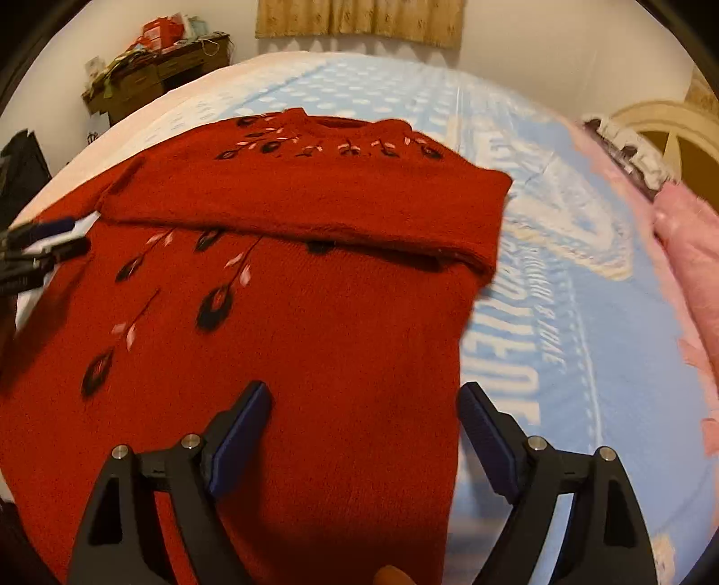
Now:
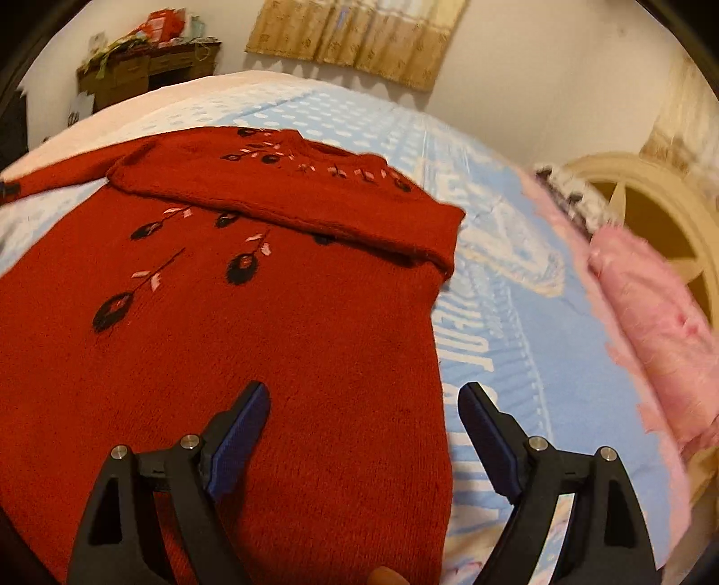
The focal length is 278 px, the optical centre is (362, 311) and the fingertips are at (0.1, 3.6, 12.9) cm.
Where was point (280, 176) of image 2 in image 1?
[279, 167]
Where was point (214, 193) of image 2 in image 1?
[201, 206]
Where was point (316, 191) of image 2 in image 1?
[320, 179]
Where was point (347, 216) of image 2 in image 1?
[355, 210]
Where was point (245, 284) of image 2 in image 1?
[216, 331]
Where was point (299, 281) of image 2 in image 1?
[280, 320]
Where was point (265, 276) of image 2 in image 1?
[240, 317]
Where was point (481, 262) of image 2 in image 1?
[535, 243]
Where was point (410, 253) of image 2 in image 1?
[435, 253]
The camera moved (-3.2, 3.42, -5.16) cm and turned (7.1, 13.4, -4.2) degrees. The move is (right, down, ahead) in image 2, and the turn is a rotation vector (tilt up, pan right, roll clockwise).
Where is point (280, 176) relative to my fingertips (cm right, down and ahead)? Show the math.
Match in image 1: (279, 167)
Lens distortion: significant, but it mostly cancels in the depth
Without the rotation = (279, 167) rotated by (-7.1, -13.4, 4.2) degrees = (219, 189)
Shift in x = 219 − 280 = -61 px
Pixels from centre = 219 − 362 = -143 px
Depth = (focal length × move right − pixels from centre × move ahead) ÷ shift = (278 × (-3.2) − (-143) × (-5.16)) ÷ (-61) = (-889.6 − 737.88) ÷ (-61) = -1627.48 ÷ (-61) = 26.7 cm
Right of the camera ≈ -8.9 cm
Down from the camera ≈ -14.6 cm
From the fingertips = (right, down, depth) − fingertips = (-8.9, -14.6, 26.7) − (0.1, 3.6, 12.9) = (-9.0, -18.2, 13.8) cm
Between the fingers? no
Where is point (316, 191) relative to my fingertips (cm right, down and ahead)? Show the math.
Match in image 1: (320, 179)
Lens distortion: small
Without the rotation = (320, 179) rotated by (-7.1, -13.4, 4.2) degrees = (263, 208)
Shift in x = 263 − 316 = -53 px
Pixels from centre = 263 − 362 = -99 px
Depth = (focal length × move right − pixels from centre × move ahead) ÷ shift = (278 × (-3.2) − (-99) × (-5.16)) ÷ (-53) = (-889.6 − 510.84) ÷ (-53) = -1400.44 ÷ (-53) = 26.4 cm
Right of the camera ≈ -4.7 cm
Down from the camera ≈ -12.3 cm
From the fingertips = (right, down, depth) − fingertips = (-4.7, -12.3, 26.4) − (0.1, 3.6, 12.9) = (-4.8, -15.9, 13.5) cm
Between the fingers? no
